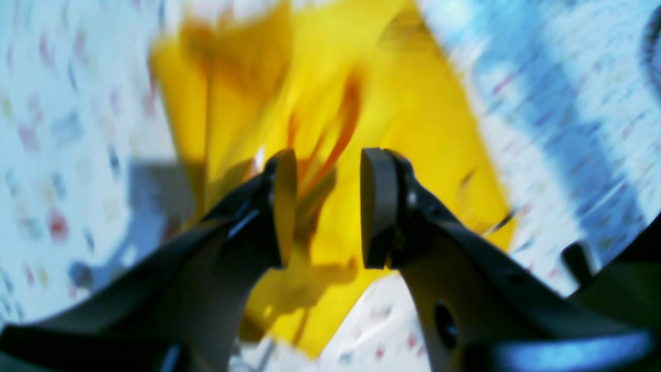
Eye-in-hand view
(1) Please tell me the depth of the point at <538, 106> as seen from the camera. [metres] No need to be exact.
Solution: 0.26 metres
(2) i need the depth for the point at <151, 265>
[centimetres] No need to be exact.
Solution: 6 centimetres
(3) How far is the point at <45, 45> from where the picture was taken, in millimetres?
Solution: 177 millimetres
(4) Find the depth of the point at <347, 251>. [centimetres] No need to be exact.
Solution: 20 centimetres
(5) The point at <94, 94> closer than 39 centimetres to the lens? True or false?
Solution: true
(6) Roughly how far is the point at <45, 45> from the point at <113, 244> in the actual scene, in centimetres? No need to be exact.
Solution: 14 centimetres
